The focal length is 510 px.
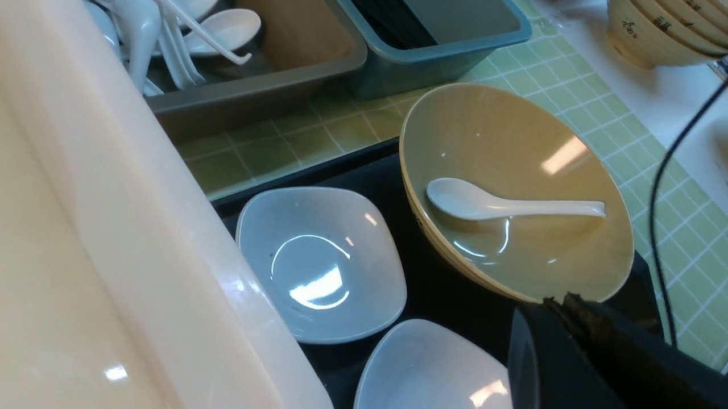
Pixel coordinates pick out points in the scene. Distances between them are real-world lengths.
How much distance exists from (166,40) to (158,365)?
0.284 m

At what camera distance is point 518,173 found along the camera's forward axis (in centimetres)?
49.6

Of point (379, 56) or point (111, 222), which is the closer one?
point (111, 222)

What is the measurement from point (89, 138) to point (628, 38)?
30.98 inches

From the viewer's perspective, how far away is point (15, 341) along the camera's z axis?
0.305 meters

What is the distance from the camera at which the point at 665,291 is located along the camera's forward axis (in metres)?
0.545

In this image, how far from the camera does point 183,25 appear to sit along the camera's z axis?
0.470 meters

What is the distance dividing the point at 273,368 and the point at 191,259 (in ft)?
0.203

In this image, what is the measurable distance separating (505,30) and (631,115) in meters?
0.258

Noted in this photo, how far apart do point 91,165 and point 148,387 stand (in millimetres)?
139

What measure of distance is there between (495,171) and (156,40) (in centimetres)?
32.7

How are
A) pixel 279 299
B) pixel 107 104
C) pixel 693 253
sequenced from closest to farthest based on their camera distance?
1. pixel 107 104
2. pixel 279 299
3. pixel 693 253

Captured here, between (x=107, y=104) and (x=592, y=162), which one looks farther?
(x=592, y=162)

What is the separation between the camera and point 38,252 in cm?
33.6

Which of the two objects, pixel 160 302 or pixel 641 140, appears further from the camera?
pixel 641 140

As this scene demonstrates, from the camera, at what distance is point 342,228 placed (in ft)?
1.376

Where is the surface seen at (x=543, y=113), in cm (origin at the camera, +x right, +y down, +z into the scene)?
(16.6, -9.1, 48.3)

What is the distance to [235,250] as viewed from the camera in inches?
9.33

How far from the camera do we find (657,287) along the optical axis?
1.790 ft

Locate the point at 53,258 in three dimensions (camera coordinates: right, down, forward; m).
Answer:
(-0.205, 0.031, 0.337)

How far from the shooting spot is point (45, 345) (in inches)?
12.19

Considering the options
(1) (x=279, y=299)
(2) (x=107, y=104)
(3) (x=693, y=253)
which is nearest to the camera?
(2) (x=107, y=104)

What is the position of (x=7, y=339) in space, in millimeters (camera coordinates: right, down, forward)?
(-212, 76, 304)
